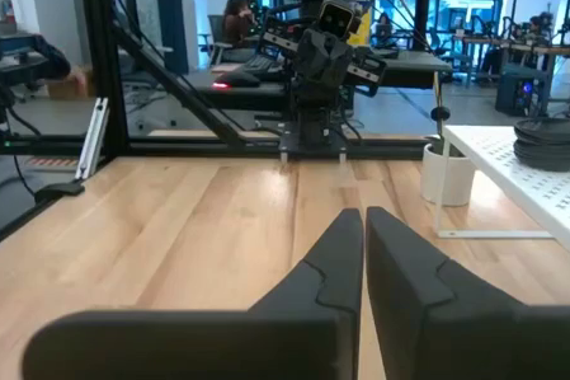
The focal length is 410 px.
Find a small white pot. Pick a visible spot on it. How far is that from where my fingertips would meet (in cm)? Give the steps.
Where the fingertips would meet: pixel (366, 225), depth ≈ 10.9 cm
Small white pot: pixel (457, 193), depth ≈ 58.3 cm
Forward = object depth - fingertip depth = 58.3 - 10.9 = 47.4 cm
Right of the fingertips ≈ 17.5 cm
Down from the fingertips ≈ 3.6 cm
Distance = √(forward² + right² + down²) = √(47.4² + 17.5² + 3.6²) = 50.7 cm
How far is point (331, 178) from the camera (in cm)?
67.8
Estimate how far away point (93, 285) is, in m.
0.399
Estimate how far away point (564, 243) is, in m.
0.245
